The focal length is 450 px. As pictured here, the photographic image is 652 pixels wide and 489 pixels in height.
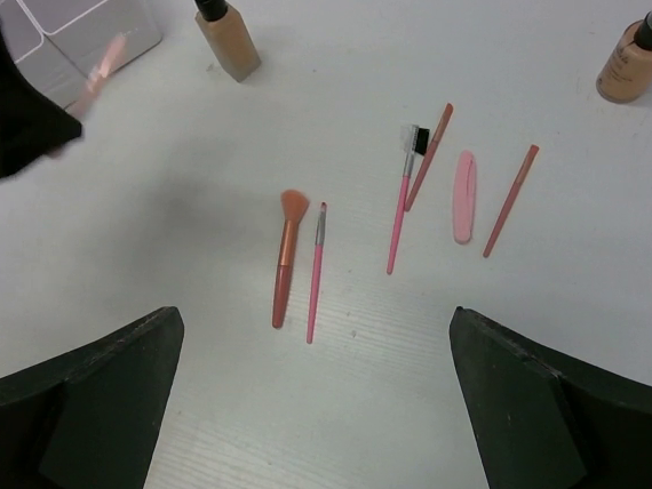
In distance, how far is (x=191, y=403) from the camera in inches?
13.87

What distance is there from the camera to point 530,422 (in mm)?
92

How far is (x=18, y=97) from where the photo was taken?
249mm

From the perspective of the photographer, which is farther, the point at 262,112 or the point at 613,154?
the point at 262,112

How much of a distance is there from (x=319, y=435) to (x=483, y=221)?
0.208 m

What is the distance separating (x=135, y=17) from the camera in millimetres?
443

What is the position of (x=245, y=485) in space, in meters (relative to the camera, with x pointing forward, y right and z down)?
(0.326, -0.060, 0.178)

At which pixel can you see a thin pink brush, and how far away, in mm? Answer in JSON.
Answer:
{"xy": [317, 273], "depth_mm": 368}

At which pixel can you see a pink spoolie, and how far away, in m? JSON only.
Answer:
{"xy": [402, 205], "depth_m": 0.374}

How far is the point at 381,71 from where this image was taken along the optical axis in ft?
1.383

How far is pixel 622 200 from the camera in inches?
13.66

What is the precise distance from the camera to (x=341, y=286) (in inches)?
14.28

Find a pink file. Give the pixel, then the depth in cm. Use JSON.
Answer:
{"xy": [464, 197], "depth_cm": 36.8}

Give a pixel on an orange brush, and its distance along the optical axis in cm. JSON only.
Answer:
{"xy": [287, 256], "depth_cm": 37.2}

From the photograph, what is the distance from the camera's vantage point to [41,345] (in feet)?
1.283

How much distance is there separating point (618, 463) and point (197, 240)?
37.0cm

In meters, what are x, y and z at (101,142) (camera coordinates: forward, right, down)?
(0.453, -0.230, -0.105)

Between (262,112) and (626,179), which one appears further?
(262,112)

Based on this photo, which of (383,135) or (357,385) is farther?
(383,135)

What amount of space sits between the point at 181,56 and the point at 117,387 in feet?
1.472

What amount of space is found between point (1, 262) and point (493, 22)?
1.706ft
